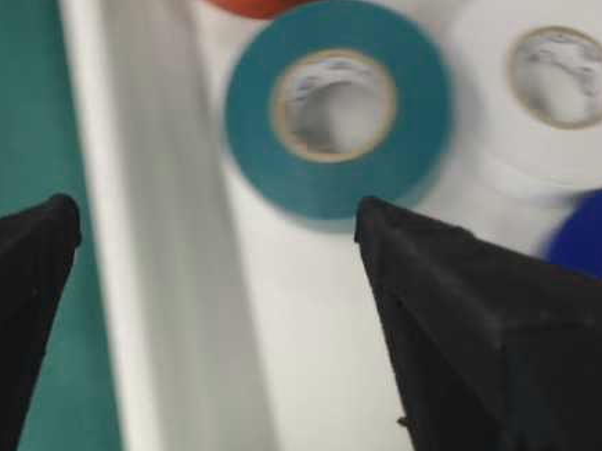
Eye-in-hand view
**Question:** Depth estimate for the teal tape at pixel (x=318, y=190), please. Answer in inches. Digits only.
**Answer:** 10.8

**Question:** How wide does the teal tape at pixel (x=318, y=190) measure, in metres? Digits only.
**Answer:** 0.070

